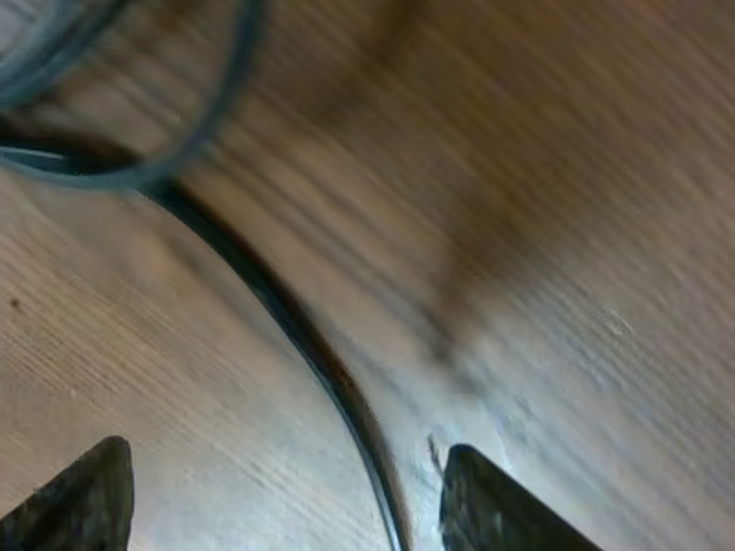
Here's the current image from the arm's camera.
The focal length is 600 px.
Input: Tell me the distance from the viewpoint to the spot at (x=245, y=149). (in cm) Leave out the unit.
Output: 9.8
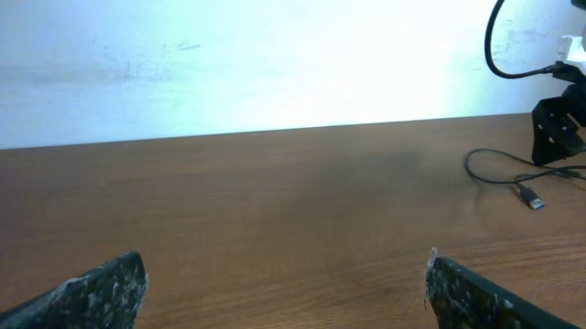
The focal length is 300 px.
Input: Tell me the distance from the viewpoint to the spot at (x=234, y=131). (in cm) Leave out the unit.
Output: 62.6
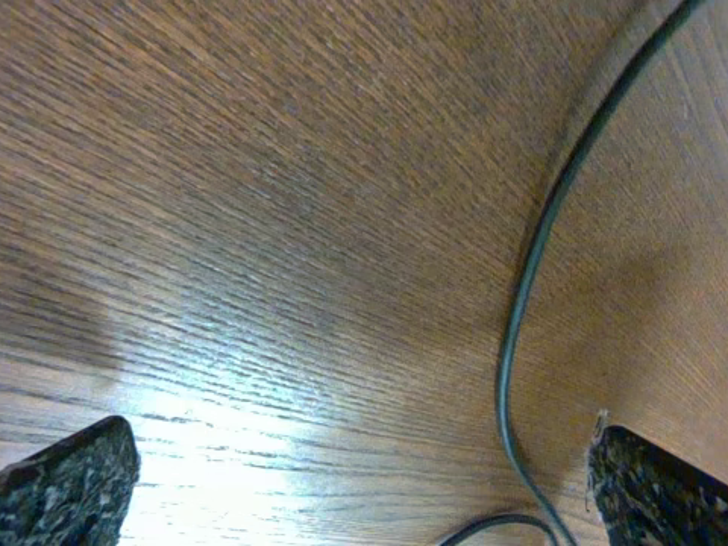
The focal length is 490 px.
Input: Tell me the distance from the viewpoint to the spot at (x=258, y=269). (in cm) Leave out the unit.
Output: 10.8
